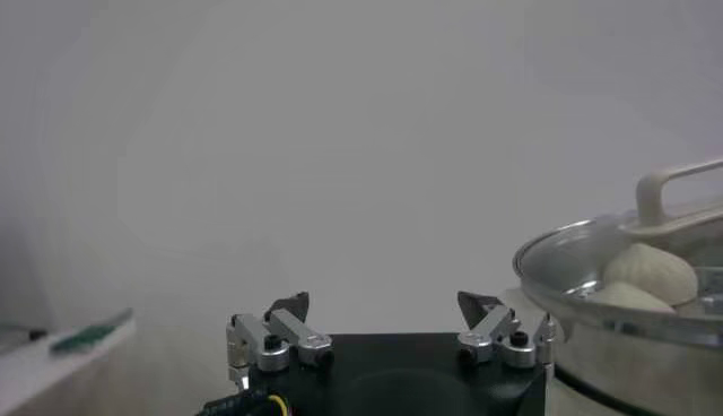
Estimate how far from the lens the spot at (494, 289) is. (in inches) The camera is 24.1 inches from the spot at (494, 289).
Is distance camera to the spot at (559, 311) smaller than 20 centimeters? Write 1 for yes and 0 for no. 0
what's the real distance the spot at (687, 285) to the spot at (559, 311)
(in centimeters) I'd say 18.2 centimeters.
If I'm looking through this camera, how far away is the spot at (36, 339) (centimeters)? I'd estimate 53.2 centimeters.
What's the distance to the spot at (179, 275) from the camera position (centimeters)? It's 62.3 centimeters away.
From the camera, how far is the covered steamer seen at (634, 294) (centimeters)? Depth: 30.0 centimeters.
